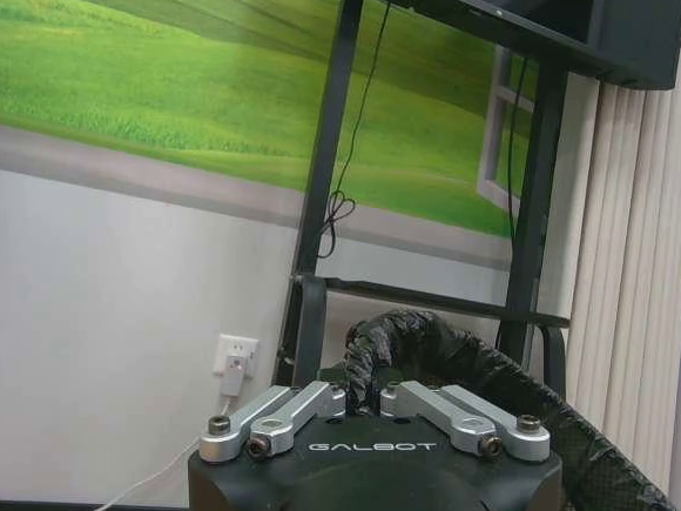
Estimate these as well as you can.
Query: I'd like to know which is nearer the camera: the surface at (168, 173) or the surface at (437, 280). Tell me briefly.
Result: The surface at (168, 173) sits closer.
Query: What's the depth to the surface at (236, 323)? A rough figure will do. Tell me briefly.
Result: The depth is 0.99 m.
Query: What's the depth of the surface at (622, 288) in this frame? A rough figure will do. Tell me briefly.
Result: Roughly 1.12 m from the viewpoint.
